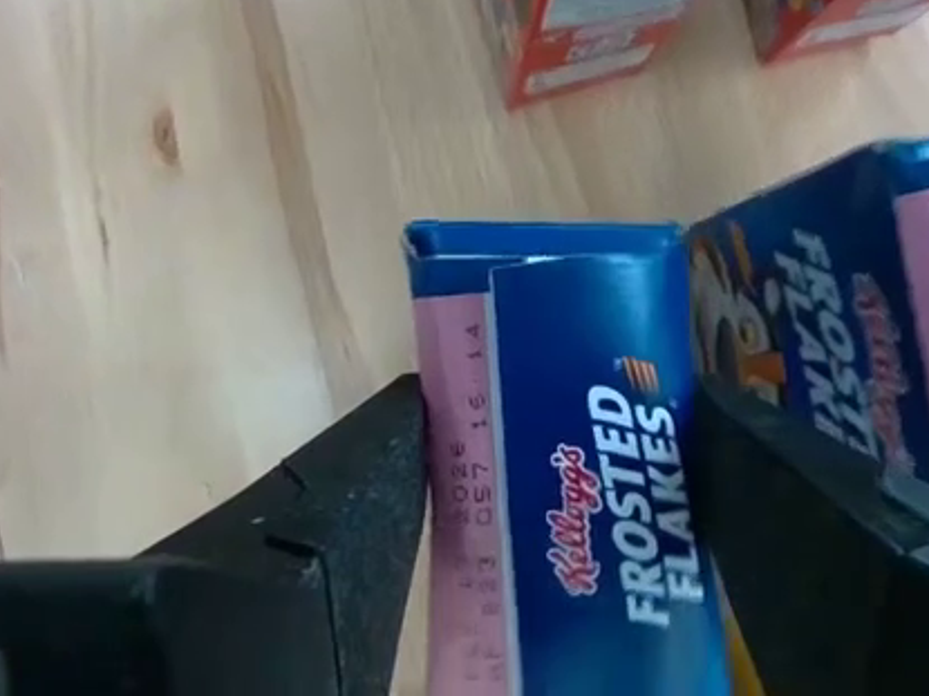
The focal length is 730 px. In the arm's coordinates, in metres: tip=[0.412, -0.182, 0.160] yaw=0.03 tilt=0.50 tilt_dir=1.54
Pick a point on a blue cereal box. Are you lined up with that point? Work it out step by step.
Blue cereal box: at (571, 574)
Where the gripper would land: (577, 412)
Offset right in the image ≈ -0.003 m
Offset up in the image ≈ -0.020 m
Image right, in the arm's axes = (cos(yaw), sin(yaw)) = (cos(0.03), sin(0.03)) = (1.000, 0.030)
Image up, in the arm's axes = (-sin(yaw), cos(yaw)) = (-0.030, 1.000)
Move = offset right * image right + offset up * image up = -0.003 * (1.000, 0.030) + (-0.020) * (-0.030, 1.000) = (-0.002, -0.020) m
New position = tip + move = (0.412, -0.182) + (-0.002, -0.020) = (0.410, -0.202) m
Length of the move = sqrt((-0.002)^2 + (-0.020)^2) = 0.02010 m
Lined up (within 0.02 m)? 0.02010 >= 0.02, so no
